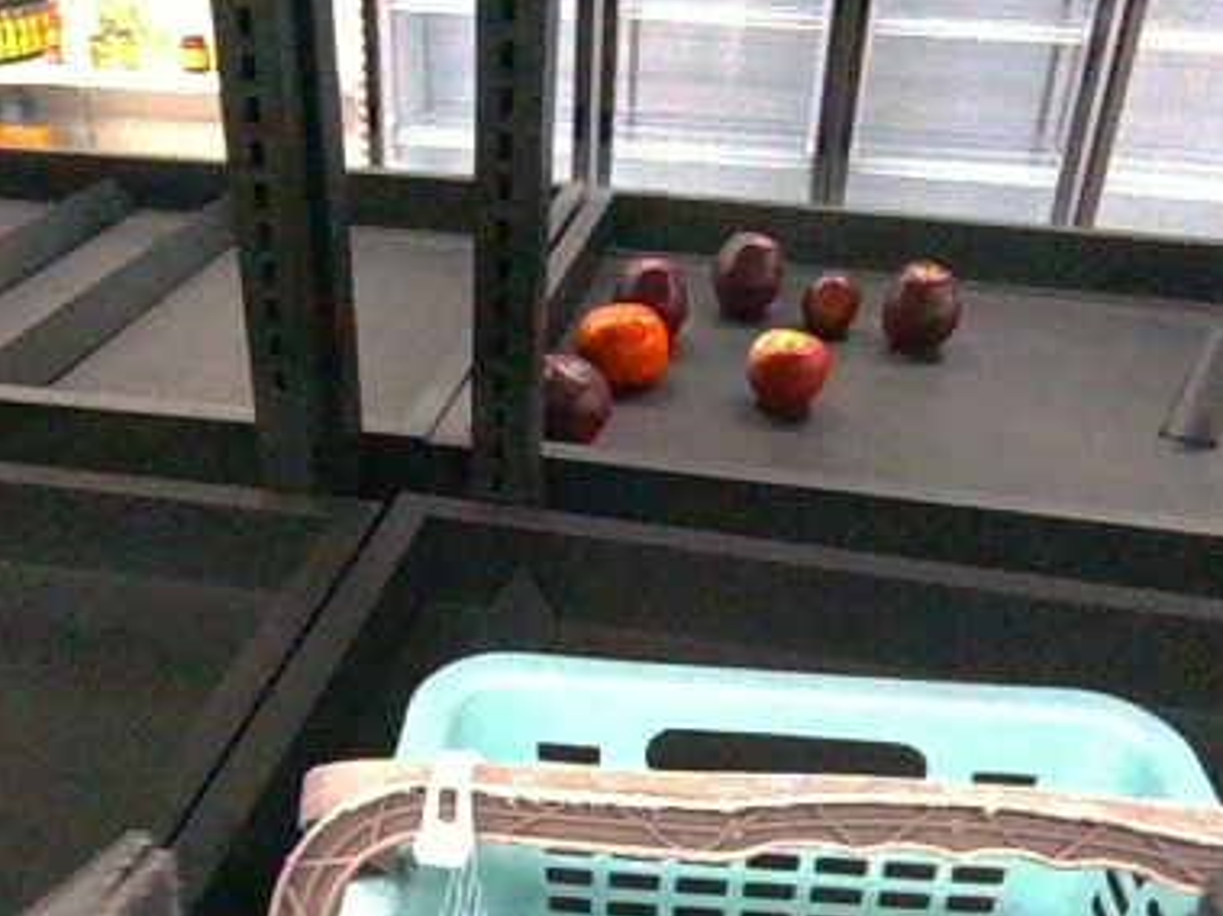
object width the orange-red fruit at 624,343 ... 92 millimeters.
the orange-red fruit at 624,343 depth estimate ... 1236 millimeters.
